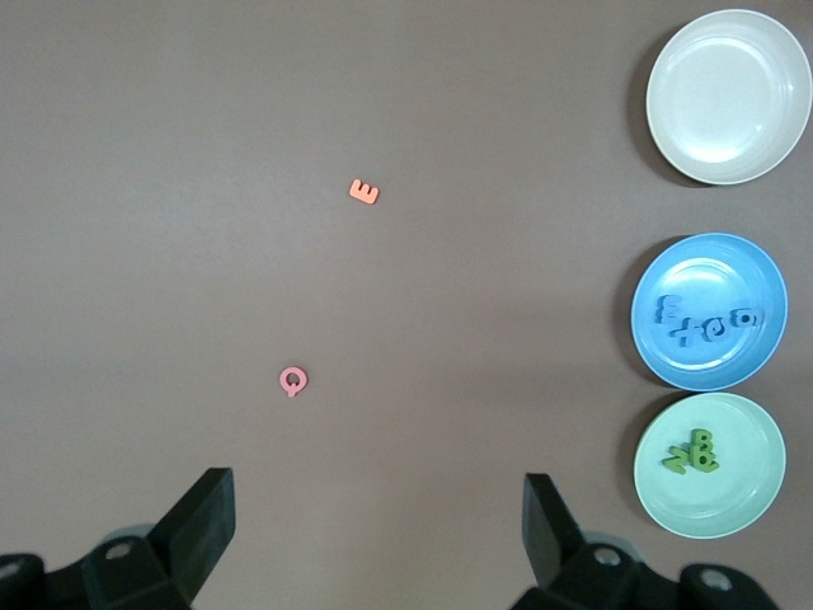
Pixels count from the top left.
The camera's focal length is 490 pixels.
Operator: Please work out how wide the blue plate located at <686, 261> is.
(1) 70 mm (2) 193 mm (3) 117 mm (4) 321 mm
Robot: (2)
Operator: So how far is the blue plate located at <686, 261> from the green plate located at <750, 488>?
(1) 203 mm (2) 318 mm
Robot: (2)
